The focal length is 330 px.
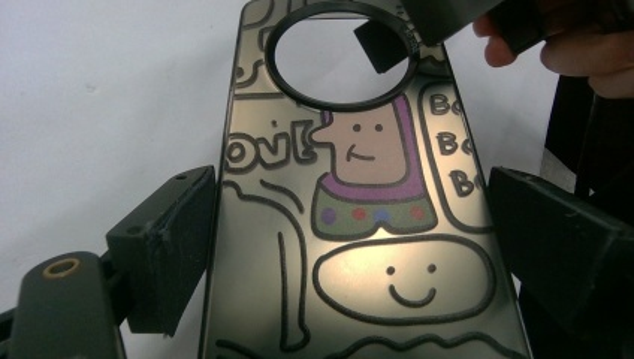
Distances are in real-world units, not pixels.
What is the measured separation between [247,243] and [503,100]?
0.288 metres

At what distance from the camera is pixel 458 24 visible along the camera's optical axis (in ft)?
0.322

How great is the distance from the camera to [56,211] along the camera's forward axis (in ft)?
0.414

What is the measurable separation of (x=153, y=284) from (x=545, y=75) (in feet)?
1.357

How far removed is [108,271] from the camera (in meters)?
0.064

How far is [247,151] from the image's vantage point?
0.095 m

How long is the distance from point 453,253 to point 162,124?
0.468 ft

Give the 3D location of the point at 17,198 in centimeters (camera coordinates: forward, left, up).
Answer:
(12.3, 11.5, -0.7)

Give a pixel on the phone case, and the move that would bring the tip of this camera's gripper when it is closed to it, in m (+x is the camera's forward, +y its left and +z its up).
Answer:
(359, 225), offset (-0.026, -0.001, -0.010)

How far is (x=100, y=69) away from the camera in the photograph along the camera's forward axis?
16.0 cm

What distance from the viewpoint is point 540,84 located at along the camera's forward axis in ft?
1.083

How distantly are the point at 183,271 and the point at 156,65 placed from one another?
14.0 cm

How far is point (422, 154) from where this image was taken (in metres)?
0.095

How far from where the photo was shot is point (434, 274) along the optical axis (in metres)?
0.080

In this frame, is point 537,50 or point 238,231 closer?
point 238,231

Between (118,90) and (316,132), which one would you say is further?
(118,90)

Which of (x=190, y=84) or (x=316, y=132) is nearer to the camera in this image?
(x=316, y=132)

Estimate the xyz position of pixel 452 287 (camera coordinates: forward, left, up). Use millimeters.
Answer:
(78, -33, -26)
